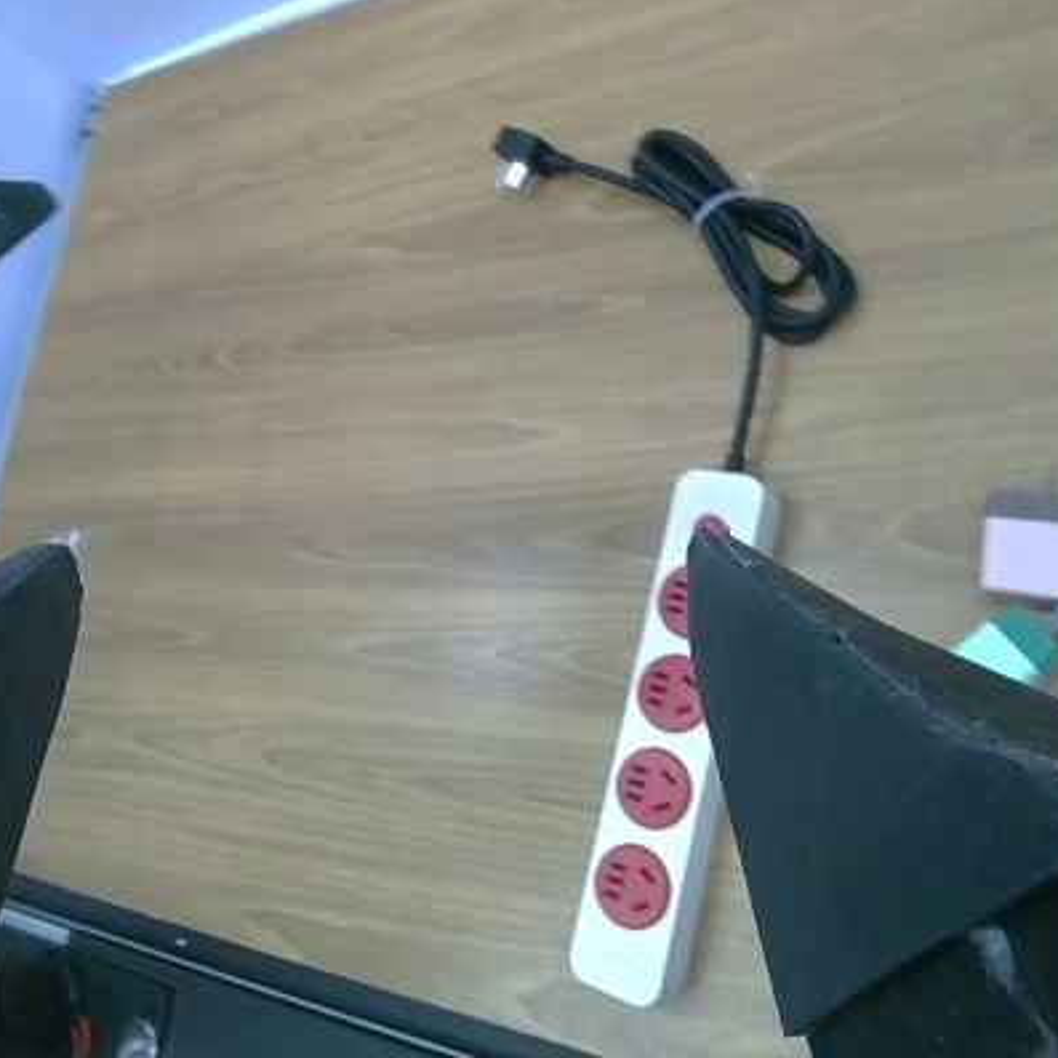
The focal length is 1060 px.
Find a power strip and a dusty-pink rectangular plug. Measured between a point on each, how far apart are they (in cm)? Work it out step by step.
Power strip: at (662, 806), depth ≈ 48.6 cm
Dusty-pink rectangular plug: at (1040, 531), depth ≈ 43.7 cm
Offset across the image ≈ 19.8 cm
Depth offset = 48.6 − 43.7 = 4.9 cm
Distance = √(offset across the image² + depth offset²) = √(19.8² + 4.9²) = 20.4 cm
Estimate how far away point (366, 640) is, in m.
0.643
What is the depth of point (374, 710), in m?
0.625
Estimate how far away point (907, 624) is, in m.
0.480
